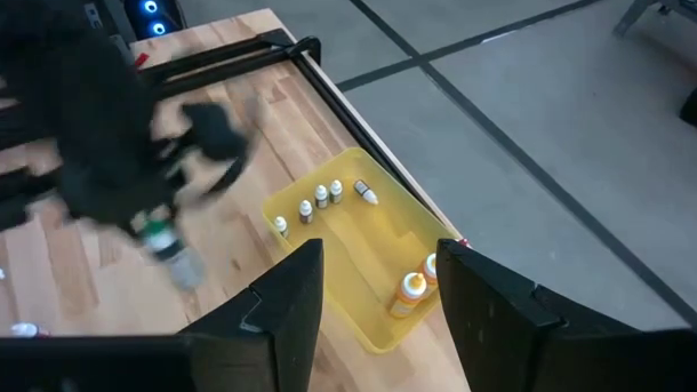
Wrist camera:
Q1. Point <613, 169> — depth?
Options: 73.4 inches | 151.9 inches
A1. 73.4 inches

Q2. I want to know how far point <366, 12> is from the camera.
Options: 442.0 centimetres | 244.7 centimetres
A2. 244.7 centimetres

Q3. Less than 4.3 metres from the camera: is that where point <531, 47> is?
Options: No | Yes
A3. Yes

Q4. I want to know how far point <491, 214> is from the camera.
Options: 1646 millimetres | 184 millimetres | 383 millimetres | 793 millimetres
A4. 1646 millimetres

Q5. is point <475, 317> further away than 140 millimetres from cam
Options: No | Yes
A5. No

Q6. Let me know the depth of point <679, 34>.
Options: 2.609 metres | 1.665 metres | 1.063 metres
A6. 2.609 metres

